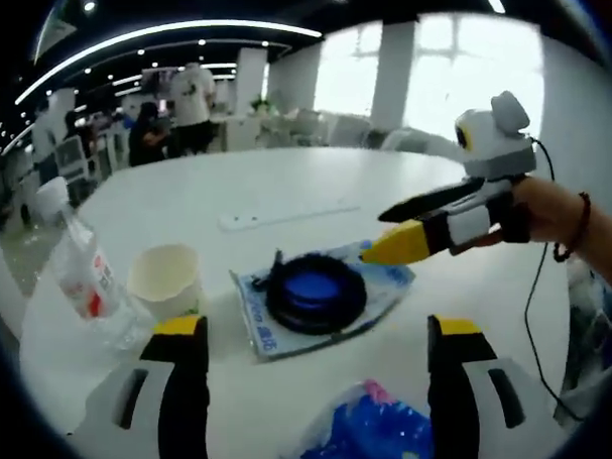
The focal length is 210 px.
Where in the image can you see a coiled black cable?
(316, 292)

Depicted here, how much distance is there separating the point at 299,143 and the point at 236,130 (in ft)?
3.096

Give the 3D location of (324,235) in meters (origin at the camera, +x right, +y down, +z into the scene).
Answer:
(0.030, 0.010, 0.356)

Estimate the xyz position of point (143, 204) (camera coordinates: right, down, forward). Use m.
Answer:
(-0.386, -0.058, 0.398)

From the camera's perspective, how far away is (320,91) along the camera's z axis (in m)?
3.722

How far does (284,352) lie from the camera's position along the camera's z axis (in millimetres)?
172

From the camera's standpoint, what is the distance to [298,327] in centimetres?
19.1

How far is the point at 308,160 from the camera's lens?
760mm

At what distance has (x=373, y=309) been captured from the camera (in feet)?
0.714

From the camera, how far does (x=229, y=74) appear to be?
14.651ft

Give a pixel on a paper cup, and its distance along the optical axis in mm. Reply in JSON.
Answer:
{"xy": [166, 281], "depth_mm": 150}

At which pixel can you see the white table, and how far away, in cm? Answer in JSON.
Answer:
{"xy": [287, 198], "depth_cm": 46.6}

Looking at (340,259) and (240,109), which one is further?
(240,109)

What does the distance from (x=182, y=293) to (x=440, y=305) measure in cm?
29.5

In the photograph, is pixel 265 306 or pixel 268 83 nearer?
pixel 265 306

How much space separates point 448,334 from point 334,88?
425.6 cm

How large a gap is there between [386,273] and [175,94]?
2.639 m

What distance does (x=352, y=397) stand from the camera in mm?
122

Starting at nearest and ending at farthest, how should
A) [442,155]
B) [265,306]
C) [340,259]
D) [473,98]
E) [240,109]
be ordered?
1. [265,306]
2. [340,259]
3. [473,98]
4. [442,155]
5. [240,109]

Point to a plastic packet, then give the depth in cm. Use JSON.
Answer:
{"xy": [257, 319], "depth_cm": 19.4}

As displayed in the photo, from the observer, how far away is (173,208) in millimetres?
391
